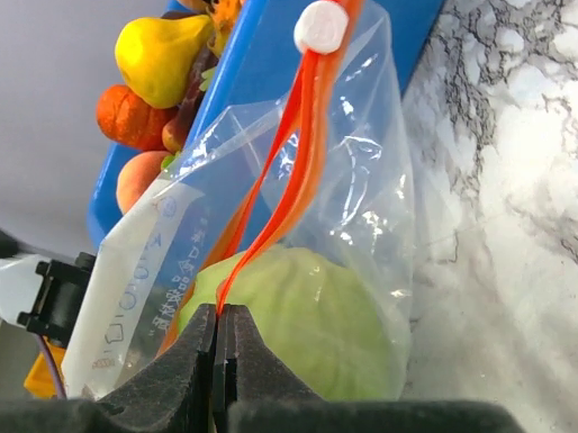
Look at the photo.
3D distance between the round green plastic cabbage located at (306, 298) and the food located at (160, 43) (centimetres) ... 28
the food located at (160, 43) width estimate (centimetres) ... 6
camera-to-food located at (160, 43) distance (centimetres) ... 38
